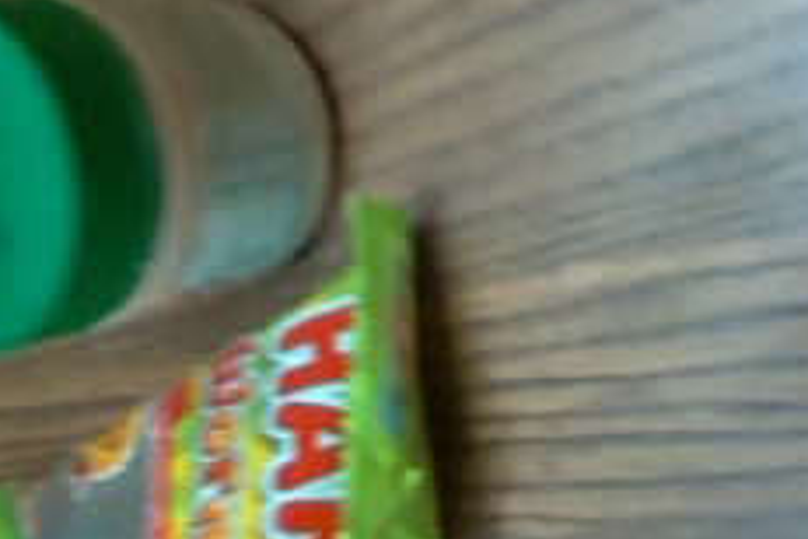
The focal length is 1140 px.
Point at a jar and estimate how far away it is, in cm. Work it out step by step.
Pixel: (82, 141)
Endpoints: (85, 1), (85, 330)
Apparent span = 330 − 1 = 329 px
Physical span ≈ 6.0 cm
Depth = focal length × physical span / apparent span = 1140 × 6.0 / 329 = 20.8 cm
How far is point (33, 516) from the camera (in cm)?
29.4
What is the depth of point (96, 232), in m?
0.19
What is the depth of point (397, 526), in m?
0.21
